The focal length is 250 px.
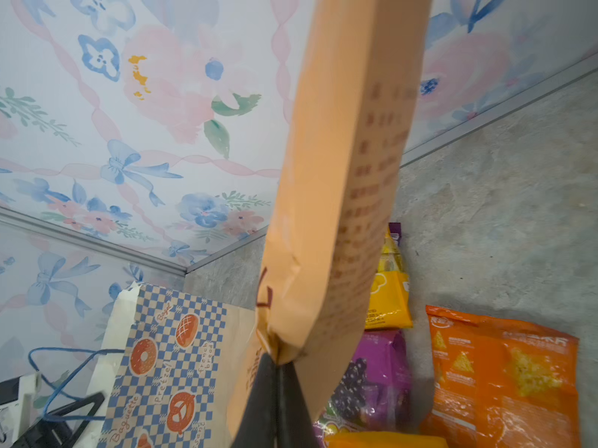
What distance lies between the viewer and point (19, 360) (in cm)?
56.5

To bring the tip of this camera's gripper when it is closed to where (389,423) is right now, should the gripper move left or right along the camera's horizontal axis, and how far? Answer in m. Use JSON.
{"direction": "right", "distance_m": 0.115}

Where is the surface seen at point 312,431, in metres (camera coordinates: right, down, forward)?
(0.003, 0.046, 0.059)

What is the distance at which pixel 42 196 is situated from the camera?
59.2cm

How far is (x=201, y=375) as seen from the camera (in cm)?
40.3

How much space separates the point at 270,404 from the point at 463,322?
34.1cm

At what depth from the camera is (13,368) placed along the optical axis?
55.2cm

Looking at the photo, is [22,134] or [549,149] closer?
[549,149]

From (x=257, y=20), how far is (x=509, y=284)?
44.4 centimetres

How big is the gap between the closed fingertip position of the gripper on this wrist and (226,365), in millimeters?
419

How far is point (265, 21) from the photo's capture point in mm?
328

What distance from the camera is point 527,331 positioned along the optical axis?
291 mm

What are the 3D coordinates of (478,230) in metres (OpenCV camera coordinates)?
(0.246, 0.009, 0.375)

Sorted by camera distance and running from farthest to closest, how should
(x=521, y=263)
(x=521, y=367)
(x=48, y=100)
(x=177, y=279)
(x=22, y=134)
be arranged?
(x=177, y=279) → (x=22, y=134) → (x=48, y=100) → (x=521, y=263) → (x=521, y=367)

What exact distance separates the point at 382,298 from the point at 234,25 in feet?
1.302

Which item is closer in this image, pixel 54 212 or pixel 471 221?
pixel 471 221

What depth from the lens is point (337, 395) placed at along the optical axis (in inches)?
13.68

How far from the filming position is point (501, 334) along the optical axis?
29.8cm

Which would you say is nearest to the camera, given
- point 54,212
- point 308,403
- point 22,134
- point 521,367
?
point 308,403

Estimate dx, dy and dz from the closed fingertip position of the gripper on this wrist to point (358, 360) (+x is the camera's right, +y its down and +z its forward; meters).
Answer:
(0.089, 0.123, 0.254)

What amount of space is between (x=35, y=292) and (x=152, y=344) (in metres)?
0.582

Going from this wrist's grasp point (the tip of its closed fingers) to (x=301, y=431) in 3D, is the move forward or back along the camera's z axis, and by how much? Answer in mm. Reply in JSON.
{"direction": "back", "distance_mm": 35}

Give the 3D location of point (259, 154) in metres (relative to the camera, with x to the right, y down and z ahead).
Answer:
(-0.084, -0.134, 0.511)

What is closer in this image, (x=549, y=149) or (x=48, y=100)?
(x=549, y=149)

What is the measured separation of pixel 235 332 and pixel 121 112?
1.436ft

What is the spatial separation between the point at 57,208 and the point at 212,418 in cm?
66.9

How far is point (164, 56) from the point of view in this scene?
13.92 inches
